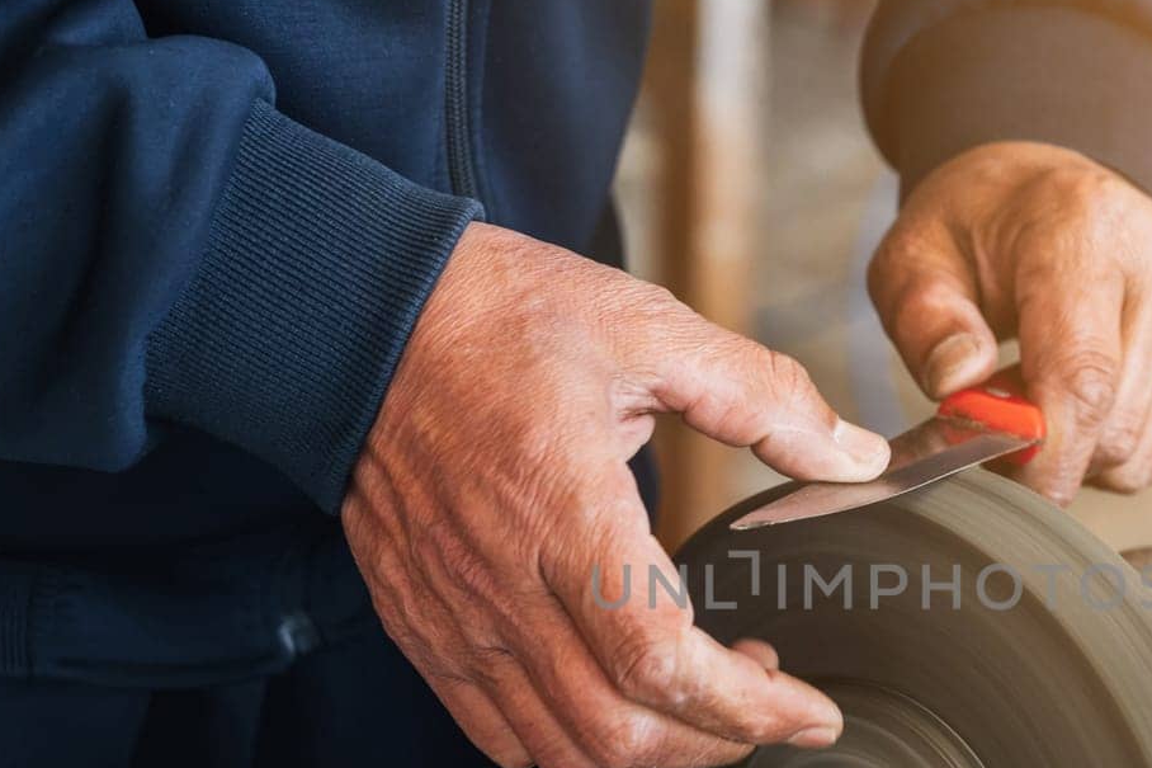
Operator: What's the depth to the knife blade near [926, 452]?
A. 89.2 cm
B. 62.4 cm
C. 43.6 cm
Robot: A
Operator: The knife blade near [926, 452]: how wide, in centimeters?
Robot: 1.7 cm
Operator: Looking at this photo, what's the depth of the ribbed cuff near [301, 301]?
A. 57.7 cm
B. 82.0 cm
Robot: B
